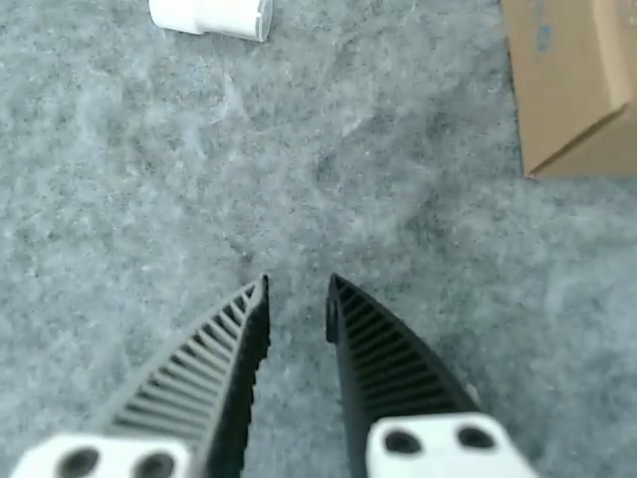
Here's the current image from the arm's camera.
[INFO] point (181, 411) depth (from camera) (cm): 8.4
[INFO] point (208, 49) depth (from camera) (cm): 16.7
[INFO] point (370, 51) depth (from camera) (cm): 16.2
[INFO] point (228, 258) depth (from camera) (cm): 15.0
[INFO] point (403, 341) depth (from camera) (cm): 10.7
